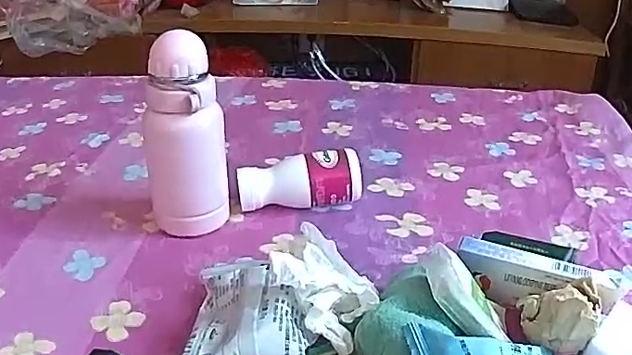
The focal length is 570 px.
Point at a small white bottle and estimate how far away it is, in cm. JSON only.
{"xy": [305, 183], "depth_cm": 49.3}
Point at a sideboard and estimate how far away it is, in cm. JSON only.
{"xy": [374, 30], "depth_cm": 147.6}
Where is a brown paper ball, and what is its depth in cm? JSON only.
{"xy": [560, 312], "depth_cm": 34.6}
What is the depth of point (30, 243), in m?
0.436
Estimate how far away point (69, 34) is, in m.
1.311
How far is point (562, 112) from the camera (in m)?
0.797
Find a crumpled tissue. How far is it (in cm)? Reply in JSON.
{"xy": [323, 280], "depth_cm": 34.9}
